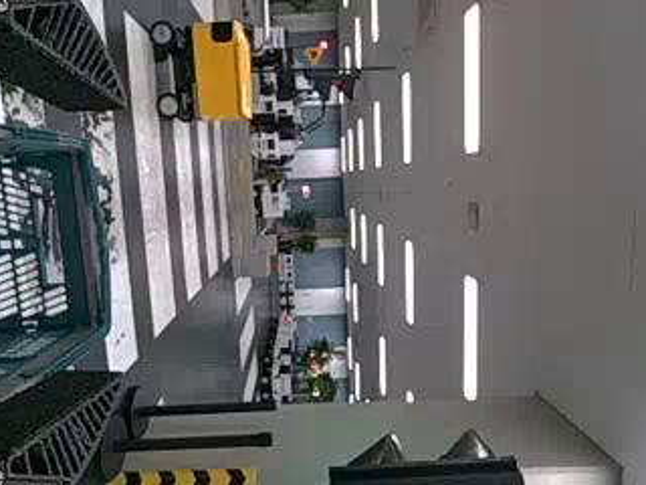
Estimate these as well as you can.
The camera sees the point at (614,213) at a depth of 8 feet.
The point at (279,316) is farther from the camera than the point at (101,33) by 33 feet.
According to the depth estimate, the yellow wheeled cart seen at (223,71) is 11 feet from the camera.
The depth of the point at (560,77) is 9 feet.
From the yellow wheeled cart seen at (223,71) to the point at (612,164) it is 9 feet.
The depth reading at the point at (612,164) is 8 feet.
